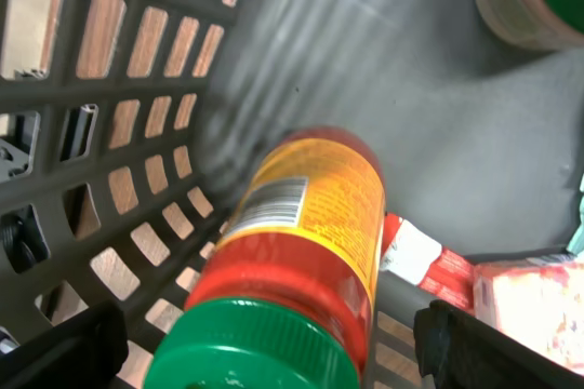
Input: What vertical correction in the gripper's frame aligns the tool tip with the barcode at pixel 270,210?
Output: 2.7 cm up
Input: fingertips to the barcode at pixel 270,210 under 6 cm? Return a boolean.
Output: true
